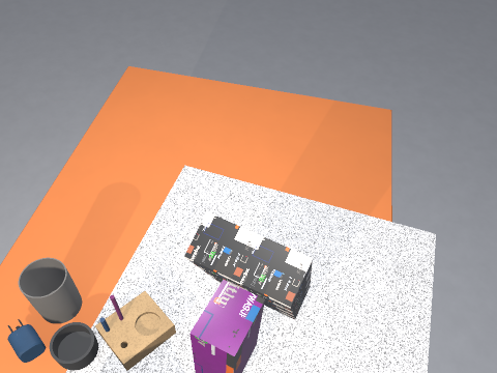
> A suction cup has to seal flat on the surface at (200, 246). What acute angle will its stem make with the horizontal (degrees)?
67 deg
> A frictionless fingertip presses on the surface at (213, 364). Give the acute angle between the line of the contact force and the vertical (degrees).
90 deg
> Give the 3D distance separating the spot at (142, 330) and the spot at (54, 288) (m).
0.14 m
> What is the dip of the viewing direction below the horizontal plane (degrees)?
48 deg
